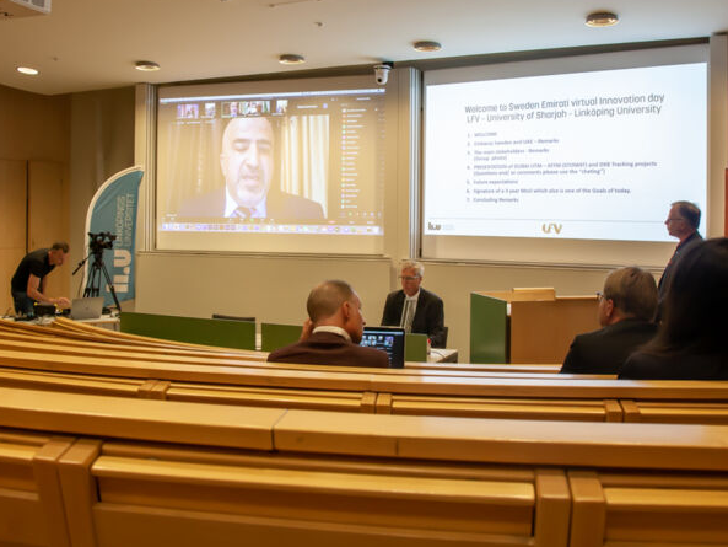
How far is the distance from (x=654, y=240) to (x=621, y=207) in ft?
1.39

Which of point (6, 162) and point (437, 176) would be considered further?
point (6, 162)

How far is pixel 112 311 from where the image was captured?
236 inches

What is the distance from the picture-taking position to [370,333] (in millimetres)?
3099

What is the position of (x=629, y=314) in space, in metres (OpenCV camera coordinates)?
(0.98, 0.15, 2.36)

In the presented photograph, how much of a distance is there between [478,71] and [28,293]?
493 cm

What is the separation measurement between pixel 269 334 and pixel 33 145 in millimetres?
7307

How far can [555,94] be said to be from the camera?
20.3 ft

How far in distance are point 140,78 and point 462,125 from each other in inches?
155

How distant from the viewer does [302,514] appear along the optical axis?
0.72 m

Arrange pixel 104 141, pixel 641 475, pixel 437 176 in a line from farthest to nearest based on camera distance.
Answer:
pixel 104 141 → pixel 437 176 → pixel 641 475

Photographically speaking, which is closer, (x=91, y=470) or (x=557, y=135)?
(x=91, y=470)

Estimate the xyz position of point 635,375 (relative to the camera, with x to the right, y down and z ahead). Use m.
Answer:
(0.70, 0.26, 1.65)

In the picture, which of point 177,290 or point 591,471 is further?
point 177,290

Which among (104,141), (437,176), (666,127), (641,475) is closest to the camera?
(641,475)

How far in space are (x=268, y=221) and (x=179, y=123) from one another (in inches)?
67.8

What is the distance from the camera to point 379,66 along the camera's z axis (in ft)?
21.9

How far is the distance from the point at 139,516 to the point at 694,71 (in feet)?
20.3

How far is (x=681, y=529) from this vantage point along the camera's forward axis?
66 centimetres

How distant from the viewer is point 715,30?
212 inches

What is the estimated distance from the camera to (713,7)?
4.86 m

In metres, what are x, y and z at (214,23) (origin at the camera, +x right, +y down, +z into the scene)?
(-1.31, -2.18, 5.63)

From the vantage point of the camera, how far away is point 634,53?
583cm
